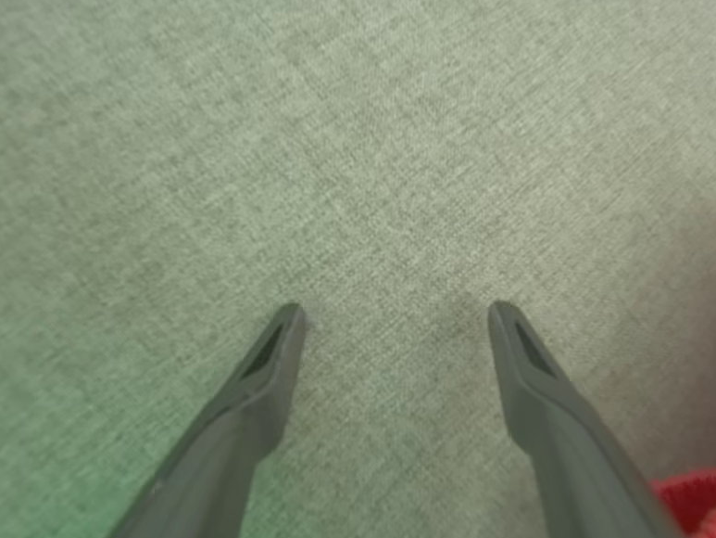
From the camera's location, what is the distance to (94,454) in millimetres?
77

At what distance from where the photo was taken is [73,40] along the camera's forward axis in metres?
0.091

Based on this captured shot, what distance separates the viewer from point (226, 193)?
0.091 m

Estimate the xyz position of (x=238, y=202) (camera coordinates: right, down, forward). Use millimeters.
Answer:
(-23, -13, 91)

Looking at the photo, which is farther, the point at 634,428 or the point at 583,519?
the point at 634,428

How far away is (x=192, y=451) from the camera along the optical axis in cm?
6.9

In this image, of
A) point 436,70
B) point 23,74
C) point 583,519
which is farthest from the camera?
point 436,70

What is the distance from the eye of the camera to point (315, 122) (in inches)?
3.85

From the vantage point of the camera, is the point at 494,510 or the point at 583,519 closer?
the point at 583,519

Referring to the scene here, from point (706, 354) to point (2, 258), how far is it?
165mm

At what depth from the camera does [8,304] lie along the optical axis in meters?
0.079

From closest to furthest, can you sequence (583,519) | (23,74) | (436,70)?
1. (583,519)
2. (23,74)
3. (436,70)

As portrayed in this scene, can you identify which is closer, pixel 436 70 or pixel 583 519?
pixel 583 519

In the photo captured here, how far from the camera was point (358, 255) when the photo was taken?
9.4 centimetres

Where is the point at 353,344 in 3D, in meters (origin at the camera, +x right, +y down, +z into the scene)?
(-0.001, 0.015, 0.090)

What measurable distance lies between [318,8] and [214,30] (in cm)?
2.3

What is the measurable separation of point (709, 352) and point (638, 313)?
27mm

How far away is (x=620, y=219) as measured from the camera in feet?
0.380

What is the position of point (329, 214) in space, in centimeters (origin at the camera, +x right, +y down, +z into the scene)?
(-0.6, -1.1, 9.5)

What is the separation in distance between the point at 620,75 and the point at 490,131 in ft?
0.161

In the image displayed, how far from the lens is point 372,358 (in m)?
0.091

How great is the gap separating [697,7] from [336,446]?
0.557 feet
